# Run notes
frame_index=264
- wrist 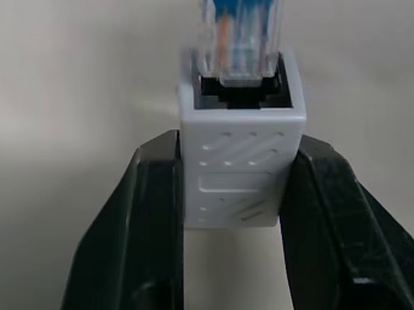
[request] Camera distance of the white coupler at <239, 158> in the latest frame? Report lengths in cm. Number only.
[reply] 8.3
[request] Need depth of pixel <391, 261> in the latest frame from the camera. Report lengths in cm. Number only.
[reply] 6.5
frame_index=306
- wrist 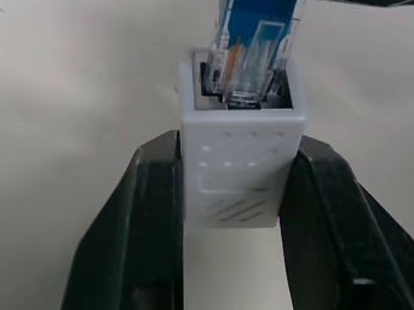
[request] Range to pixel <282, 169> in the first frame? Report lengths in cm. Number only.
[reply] 8.5
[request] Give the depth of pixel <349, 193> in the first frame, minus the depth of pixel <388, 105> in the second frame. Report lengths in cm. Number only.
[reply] -6.4
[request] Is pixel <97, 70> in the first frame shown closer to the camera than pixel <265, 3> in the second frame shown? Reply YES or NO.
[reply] NO.
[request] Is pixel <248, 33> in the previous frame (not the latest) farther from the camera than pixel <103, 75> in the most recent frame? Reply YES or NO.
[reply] NO.
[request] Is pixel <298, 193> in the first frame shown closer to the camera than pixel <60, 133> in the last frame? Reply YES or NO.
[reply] YES.
